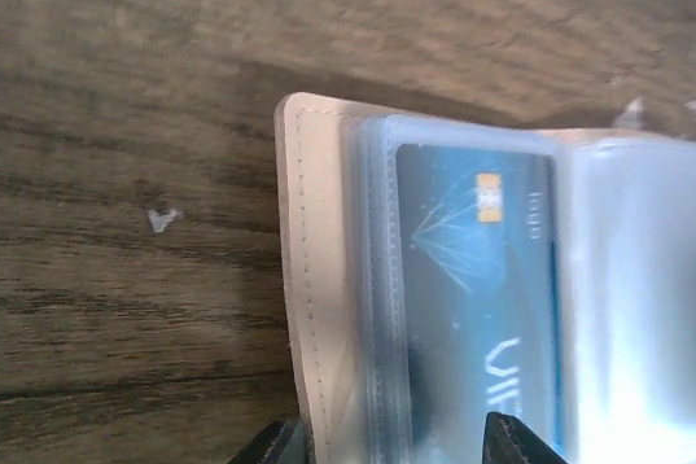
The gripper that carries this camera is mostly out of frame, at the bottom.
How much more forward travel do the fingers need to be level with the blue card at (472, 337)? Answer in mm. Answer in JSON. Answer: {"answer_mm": 23}
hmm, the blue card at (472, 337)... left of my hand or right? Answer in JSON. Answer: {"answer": "right"}
